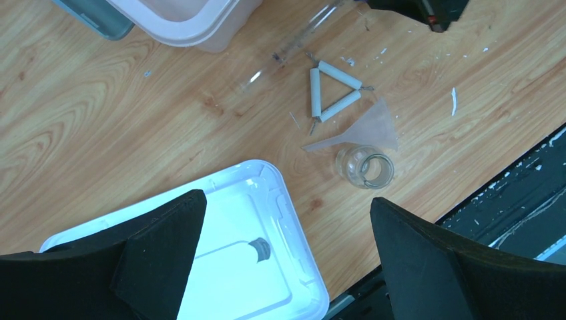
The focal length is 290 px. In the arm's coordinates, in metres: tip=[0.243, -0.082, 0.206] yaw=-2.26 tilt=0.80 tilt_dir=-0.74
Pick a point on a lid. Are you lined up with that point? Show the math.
Lid: pixel (254, 276)
Spot straight below the gripper: (281, 166)
Error right in the picture ≈ -0.032 m
Error up in the picture ≈ -0.135 m
Picture right, in the arm's axes = (cos(yaw), sin(yaw)) = (cos(-2.26), sin(-2.26)) = (-0.636, -0.772)
Picture up, in the arm's axes = (-sin(yaw), cos(yaw)) = (0.772, -0.636)
Move = error right * picture right + error up * picture up = -0.032 * (-0.636, -0.772) + (-0.135) * (0.772, -0.636) = (-0.084, 0.111) m
New position = tip + move = (0.243, -0.082) + (-0.084, 0.111) = (0.159, 0.029) m
Length of the move = sqrt((-0.084)^2 + 0.111^2) = 0.139 m
Lined up (within 0.02 m)? 0.139 >= 0.02, so no
